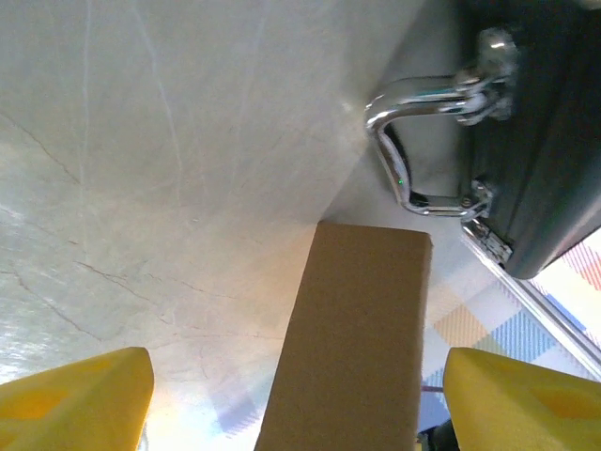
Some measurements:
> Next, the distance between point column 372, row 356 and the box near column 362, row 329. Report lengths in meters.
Taking depth into account, point column 372, row 356 and the box near column 362, row 329 are 0.010 metres apart.
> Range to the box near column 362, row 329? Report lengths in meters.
Along the camera's viewing axis, the box near column 362, row 329 is 0.137 metres out.
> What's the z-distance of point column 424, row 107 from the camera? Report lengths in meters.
Point column 424, row 107 is at a depth of 0.111 metres.
